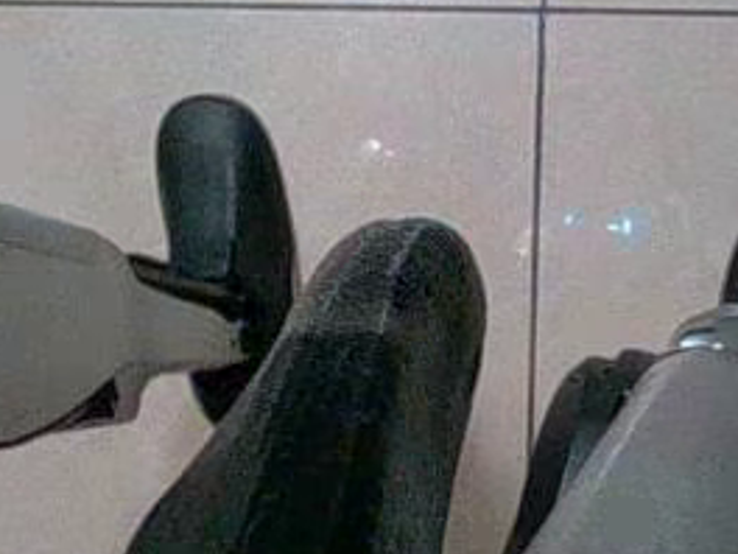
[request] I'd like to know the distance between point (202,107) and point (135,9). Measure in centimetres. Round it. Answer in a sentence.
[reply] They're about 12 cm apart.
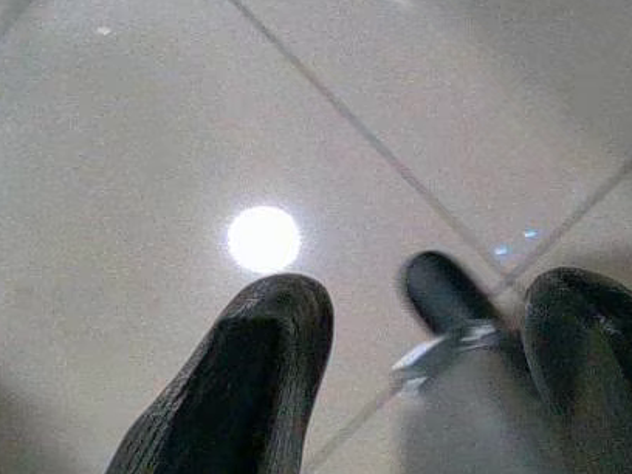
[request] I'd like to know the distance between point (250,79) and point (254,130). Measure in centimetres. Round it. Answer in a sentence.
[reply] They're about 5 cm apart.
